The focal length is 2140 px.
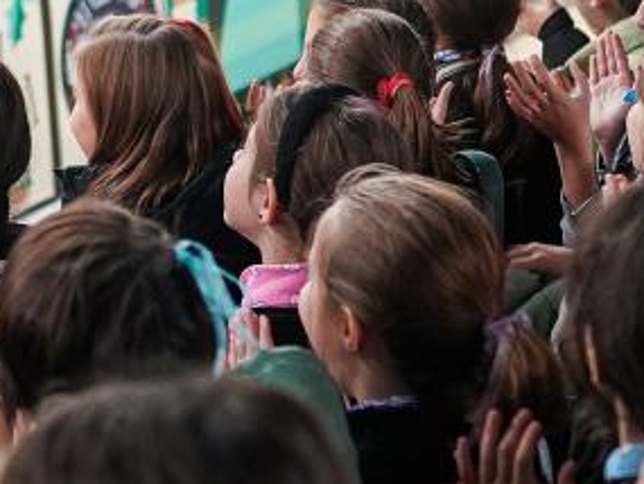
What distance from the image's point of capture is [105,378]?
2235mm

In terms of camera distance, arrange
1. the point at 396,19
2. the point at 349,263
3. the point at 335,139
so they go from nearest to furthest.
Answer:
the point at 349,263, the point at 335,139, the point at 396,19

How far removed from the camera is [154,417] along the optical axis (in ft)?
4.96

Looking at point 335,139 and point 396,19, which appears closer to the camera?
point 335,139

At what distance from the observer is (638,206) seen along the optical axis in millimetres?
2282

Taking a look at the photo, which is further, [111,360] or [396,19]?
[396,19]

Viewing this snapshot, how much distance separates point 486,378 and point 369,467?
0.21m

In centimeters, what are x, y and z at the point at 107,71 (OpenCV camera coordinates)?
(-36, -29, 362)

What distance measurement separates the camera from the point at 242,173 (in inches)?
130

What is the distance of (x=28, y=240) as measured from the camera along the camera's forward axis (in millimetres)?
2326

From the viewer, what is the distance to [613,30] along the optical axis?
15.0 feet

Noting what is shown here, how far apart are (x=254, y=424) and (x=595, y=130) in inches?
113

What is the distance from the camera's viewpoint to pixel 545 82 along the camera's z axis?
419cm

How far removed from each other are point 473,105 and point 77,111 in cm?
112

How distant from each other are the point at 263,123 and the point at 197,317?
1.04 metres

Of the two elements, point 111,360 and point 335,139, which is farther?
point 335,139

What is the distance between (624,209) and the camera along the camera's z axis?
230 cm

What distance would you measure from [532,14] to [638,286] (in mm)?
4747

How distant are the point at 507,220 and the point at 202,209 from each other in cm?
99

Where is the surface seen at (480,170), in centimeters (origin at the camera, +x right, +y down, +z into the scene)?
(29, -13, 406)

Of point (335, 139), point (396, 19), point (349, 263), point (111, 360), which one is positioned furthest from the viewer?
point (396, 19)

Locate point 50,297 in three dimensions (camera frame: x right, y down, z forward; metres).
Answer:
(-0.29, 0.06, 2.25)

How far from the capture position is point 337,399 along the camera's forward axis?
8.52 ft
